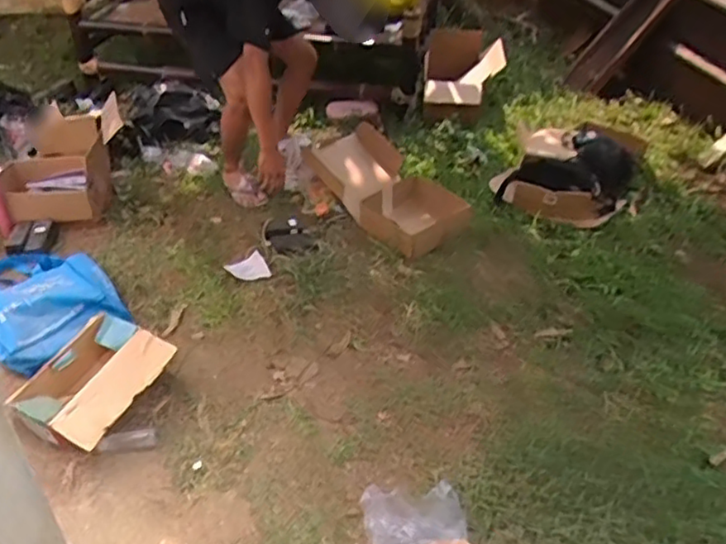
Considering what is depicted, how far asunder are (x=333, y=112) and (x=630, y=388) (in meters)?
1.555

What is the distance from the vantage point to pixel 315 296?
65.98 inches

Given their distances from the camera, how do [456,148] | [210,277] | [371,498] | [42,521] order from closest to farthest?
[42,521] < [371,498] < [210,277] < [456,148]

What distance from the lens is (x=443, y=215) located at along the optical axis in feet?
6.165

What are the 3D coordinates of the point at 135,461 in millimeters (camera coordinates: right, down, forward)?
(-457, 381, 1297)

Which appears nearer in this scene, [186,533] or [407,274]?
[186,533]

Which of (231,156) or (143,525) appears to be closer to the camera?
(143,525)

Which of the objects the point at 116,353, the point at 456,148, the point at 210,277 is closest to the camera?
the point at 116,353

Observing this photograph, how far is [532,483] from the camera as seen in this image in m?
1.225

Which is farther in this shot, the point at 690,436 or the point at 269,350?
the point at 269,350

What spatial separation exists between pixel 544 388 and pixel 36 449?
105.8 cm

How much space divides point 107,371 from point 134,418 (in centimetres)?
11.7

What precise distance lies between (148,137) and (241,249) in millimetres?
707

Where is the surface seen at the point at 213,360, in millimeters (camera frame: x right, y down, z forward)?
(-346, 206, 1501)

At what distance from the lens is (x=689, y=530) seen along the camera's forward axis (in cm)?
112.4

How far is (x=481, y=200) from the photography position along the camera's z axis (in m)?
2.090

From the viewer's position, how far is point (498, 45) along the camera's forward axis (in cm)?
241.1

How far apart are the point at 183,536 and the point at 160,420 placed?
10.65 inches

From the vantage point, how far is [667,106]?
7.221 feet

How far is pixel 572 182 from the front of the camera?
1871mm

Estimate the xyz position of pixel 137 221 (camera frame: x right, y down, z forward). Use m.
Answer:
(-0.668, -0.151, 1.917)

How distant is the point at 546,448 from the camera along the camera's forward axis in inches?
50.35

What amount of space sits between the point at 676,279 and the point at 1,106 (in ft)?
7.239
